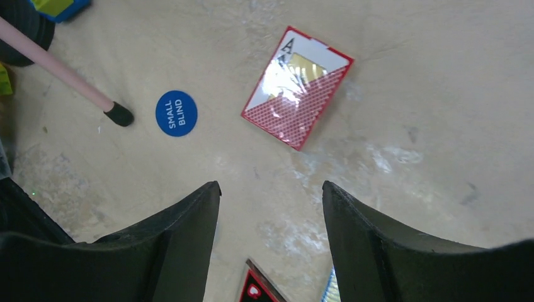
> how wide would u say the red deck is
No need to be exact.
about 6 cm
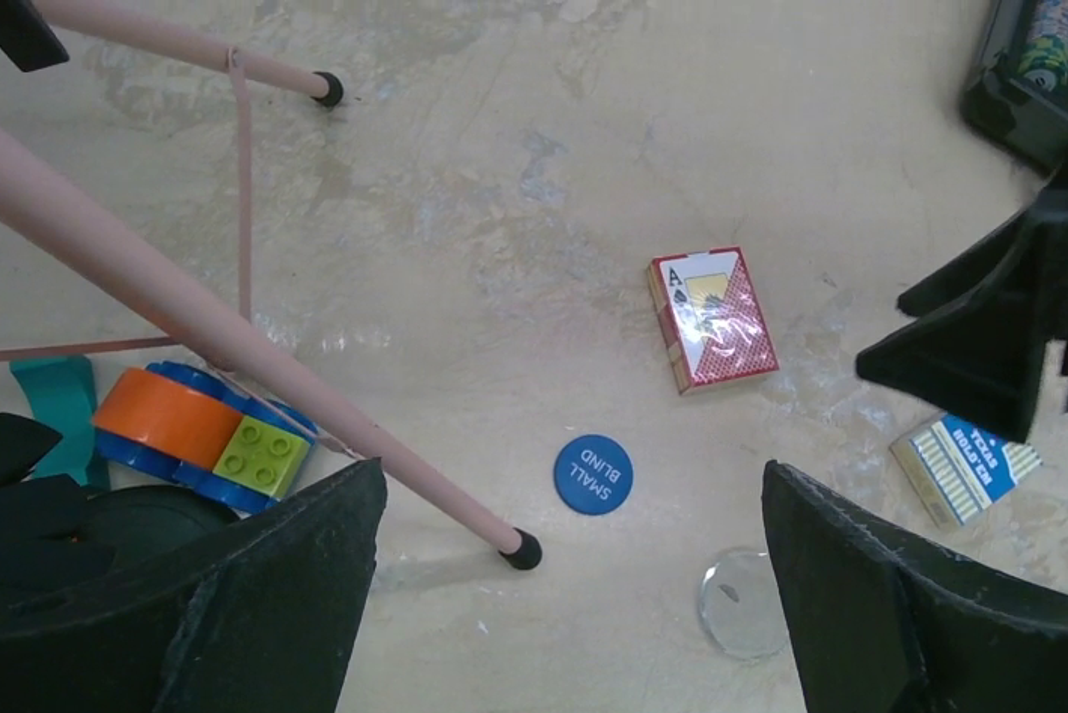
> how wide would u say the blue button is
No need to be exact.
about 5 cm
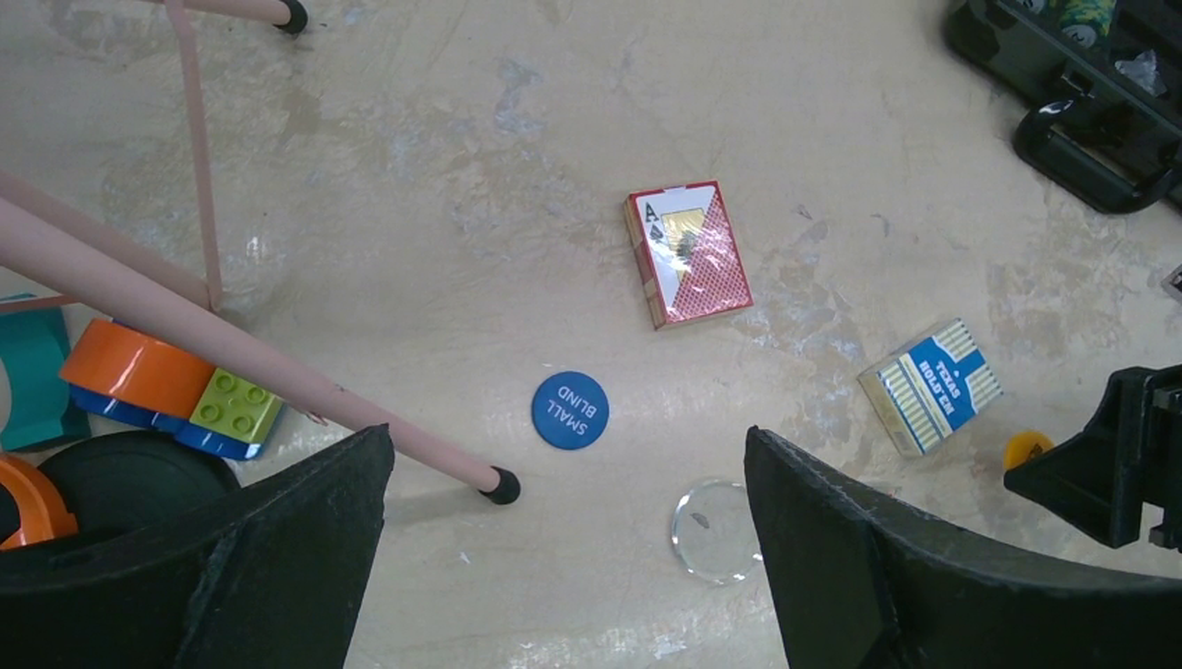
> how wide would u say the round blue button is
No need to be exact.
about 5 cm
